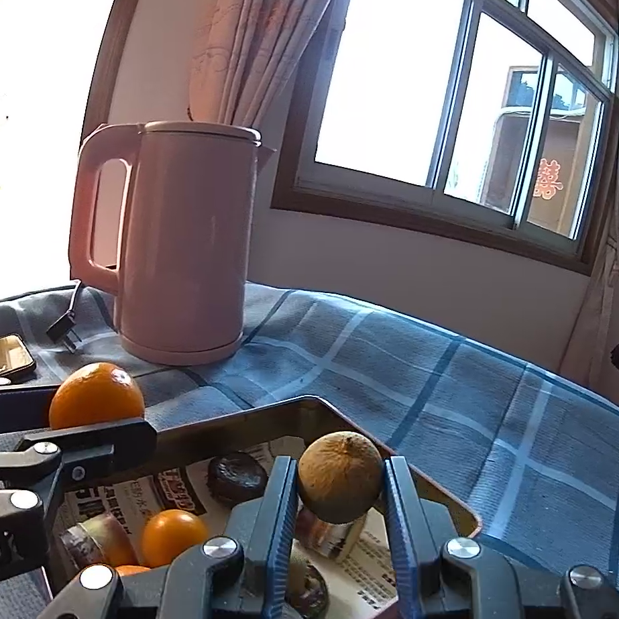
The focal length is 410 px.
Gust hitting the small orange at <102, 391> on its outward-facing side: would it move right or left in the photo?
right
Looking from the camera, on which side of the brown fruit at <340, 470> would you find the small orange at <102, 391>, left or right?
left
